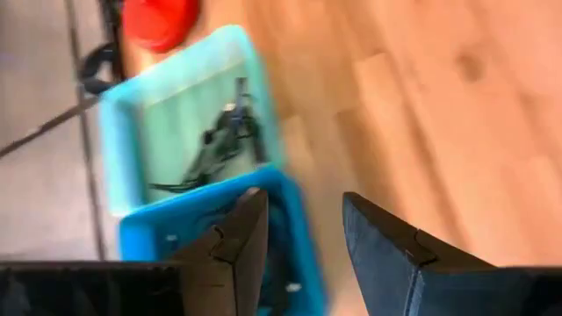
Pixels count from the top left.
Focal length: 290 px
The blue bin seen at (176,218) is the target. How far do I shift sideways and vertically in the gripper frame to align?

left 17.0 cm, then down 17.1 cm

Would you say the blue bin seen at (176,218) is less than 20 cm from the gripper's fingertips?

no

